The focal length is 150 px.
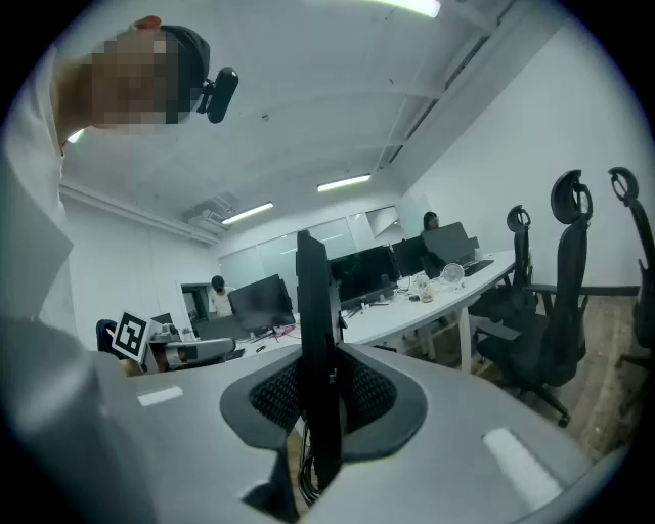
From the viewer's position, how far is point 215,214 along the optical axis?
9.902 feet

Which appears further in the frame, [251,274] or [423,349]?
[251,274]

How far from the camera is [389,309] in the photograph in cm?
103.7

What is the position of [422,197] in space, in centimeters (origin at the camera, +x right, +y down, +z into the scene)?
(215.4, -156.3, 306.0)

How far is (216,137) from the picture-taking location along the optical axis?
173.8 centimetres

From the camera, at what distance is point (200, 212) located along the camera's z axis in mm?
3119

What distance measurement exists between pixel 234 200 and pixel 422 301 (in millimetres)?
4293

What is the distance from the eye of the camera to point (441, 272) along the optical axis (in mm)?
1336

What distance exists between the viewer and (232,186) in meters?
2.834

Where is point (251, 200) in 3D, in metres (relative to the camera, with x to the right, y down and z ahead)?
(-2.057, -1.741, 3.709)

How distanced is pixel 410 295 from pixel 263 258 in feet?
11.253

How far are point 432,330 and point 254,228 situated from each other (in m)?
4.264

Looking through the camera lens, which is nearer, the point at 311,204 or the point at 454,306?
the point at 454,306

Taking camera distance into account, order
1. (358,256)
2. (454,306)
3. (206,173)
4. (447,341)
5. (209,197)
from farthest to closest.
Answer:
(209,197) → (206,173) → (447,341) → (358,256) → (454,306)

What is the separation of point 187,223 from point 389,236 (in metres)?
5.060

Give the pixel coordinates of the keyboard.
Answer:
(478, 268)

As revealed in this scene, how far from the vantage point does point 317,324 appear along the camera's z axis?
8.2cm

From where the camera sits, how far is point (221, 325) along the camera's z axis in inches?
52.92
